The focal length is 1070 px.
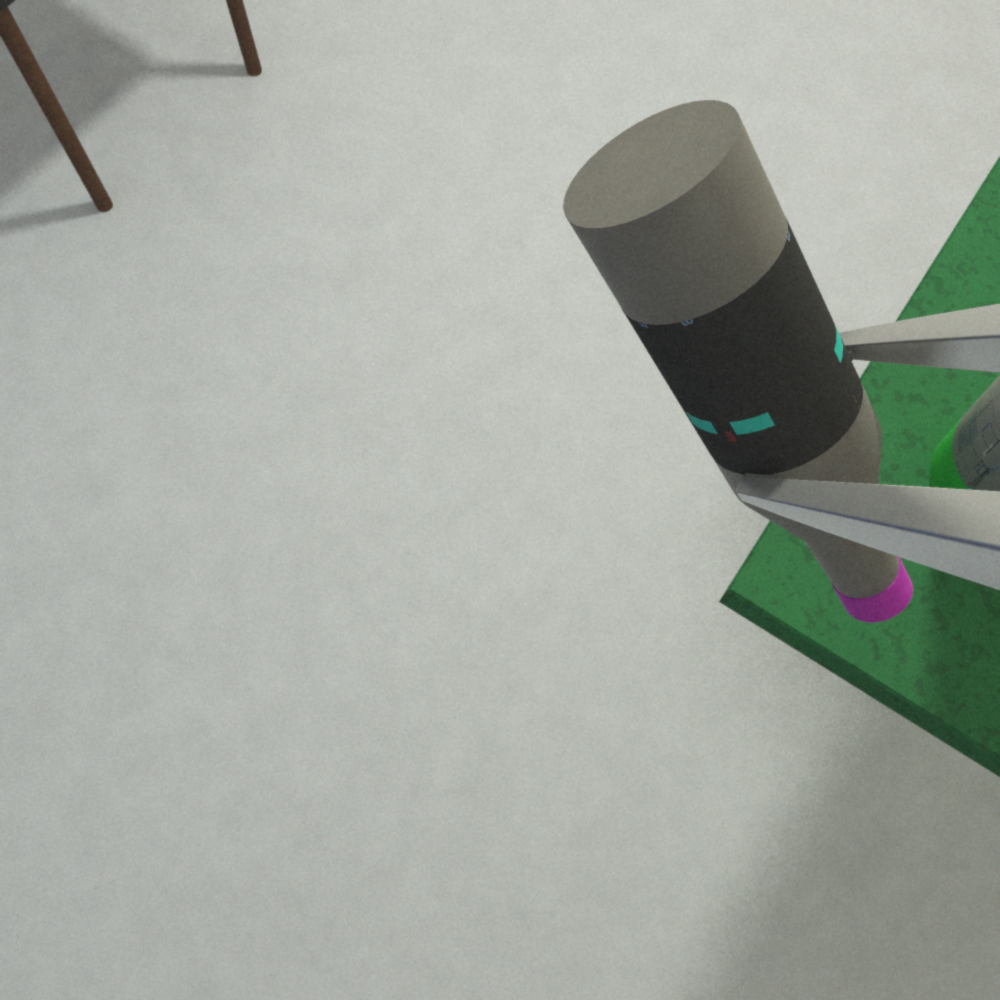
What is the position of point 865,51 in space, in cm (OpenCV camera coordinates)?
(67.5, -82.8, 197.5)

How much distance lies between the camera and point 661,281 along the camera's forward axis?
12.89 inches

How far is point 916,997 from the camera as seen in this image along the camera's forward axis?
4.532 ft

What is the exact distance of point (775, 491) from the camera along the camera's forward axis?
0.37m

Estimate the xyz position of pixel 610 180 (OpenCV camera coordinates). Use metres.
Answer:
(0.035, -0.101, 0.337)

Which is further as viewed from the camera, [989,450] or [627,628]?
[627,628]

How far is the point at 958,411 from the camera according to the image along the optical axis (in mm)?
754

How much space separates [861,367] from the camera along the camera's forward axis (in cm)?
172.7

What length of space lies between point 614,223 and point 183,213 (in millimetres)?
1683

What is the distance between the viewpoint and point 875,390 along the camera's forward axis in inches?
29.93

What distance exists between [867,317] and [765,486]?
4.952 ft

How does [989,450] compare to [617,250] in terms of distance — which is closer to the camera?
[617,250]

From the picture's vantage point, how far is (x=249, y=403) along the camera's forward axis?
1.71 m

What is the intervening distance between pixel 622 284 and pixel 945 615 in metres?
0.46

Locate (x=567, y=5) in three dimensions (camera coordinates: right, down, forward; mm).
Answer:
(127, -934, 2019)

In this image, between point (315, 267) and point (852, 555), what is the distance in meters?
1.50

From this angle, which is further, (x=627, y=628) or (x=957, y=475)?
(x=627, y=628)

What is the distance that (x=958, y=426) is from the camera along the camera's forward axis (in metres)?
0.70

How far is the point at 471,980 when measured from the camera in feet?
4.56

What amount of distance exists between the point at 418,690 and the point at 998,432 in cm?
103.5

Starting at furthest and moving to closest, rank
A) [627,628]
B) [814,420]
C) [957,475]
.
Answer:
[627,628], [957,475], [814,420]

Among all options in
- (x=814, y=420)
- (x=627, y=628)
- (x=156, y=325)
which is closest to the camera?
(x=814, y=420)

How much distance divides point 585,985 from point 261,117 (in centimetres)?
152.0
